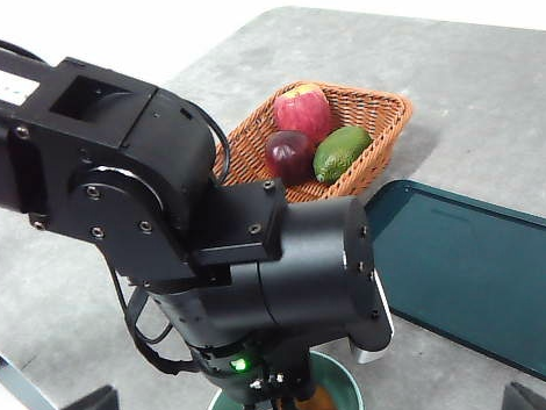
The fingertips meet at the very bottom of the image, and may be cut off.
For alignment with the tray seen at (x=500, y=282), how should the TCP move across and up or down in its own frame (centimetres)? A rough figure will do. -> right by 17 cm / down by 11 cm
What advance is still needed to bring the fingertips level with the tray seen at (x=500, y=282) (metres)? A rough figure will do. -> approximately 0.34 m
